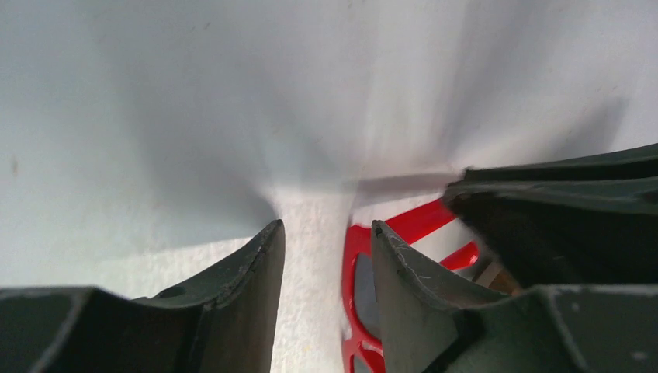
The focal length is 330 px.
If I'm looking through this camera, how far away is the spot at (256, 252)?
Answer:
Approximately 0.103 m
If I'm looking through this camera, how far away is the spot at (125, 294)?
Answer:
Approximately 0.133 m
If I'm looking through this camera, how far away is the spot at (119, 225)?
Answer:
Approximately 0.121 m
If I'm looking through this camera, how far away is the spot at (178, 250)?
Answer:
Approximately 0.135 m
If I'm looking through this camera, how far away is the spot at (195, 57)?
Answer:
Approximately 0.108 m
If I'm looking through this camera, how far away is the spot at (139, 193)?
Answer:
Approximately 0.119 m
